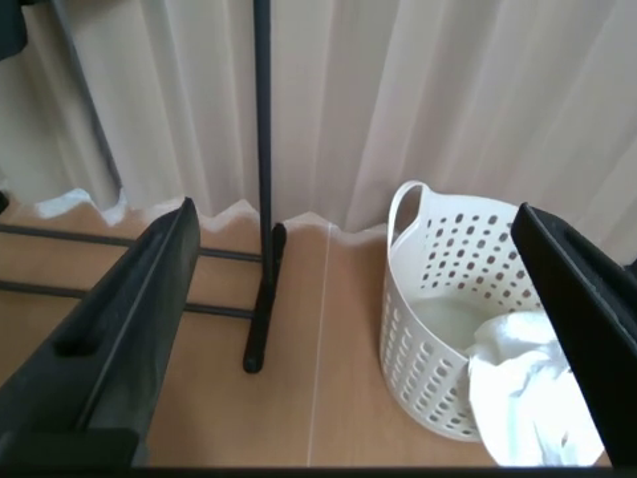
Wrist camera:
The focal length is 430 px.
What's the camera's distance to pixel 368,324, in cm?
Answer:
That's 101.4 cm.
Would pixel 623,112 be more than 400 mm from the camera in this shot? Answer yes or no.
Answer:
yes
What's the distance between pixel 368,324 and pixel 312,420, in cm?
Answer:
26.0 cm or so.
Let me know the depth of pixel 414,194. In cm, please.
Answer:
It's roughly 98.5 cm from the lens.
